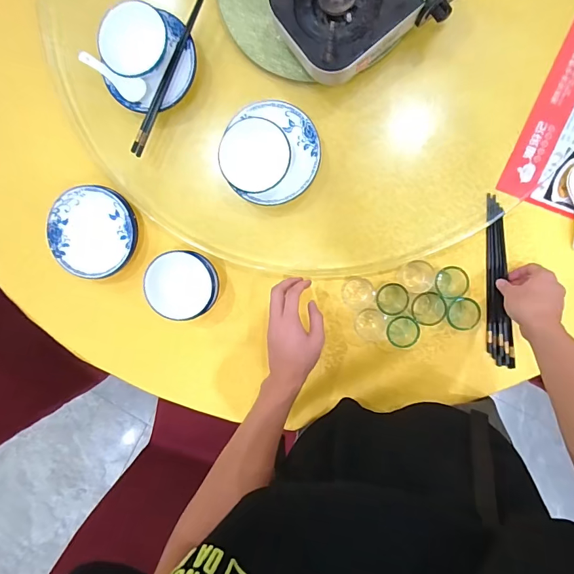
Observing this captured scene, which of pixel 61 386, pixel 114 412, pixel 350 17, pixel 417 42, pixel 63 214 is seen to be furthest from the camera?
pixel 114 412

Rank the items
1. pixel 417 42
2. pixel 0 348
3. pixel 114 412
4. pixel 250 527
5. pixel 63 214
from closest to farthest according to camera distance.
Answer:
pixel 250 527, pixel 417 42, pixel 63 214, pixel 0 348, pixel 114 412

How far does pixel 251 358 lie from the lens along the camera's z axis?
728 mm

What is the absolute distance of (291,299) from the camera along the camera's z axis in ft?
1.853

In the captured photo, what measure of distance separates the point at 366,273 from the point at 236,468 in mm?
374

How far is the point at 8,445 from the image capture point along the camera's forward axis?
5.628ft

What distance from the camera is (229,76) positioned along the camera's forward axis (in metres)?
0.672

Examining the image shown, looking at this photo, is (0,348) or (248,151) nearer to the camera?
(248,151)

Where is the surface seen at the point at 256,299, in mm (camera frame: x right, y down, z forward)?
(-56, 23, 693)

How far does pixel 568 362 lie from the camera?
0.445 meters

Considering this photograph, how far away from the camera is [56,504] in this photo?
1.728 metres

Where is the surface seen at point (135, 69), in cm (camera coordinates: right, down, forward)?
(-26.2, -37.7, 65.7)

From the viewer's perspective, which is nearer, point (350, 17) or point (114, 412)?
point (350, 17)

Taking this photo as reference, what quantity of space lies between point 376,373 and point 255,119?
0.476m

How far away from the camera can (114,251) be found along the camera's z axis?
0.689 meters

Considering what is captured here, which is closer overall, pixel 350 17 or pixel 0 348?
pixel 350 17

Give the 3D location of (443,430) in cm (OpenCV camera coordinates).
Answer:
(22.9, 20.9, 55.4)

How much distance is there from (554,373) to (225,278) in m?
0.512

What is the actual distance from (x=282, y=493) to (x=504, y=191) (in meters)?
0.582

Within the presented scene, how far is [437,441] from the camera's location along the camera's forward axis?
53.0cm

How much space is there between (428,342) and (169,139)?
58.4cm

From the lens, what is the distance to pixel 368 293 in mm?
661

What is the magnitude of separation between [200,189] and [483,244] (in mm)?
500
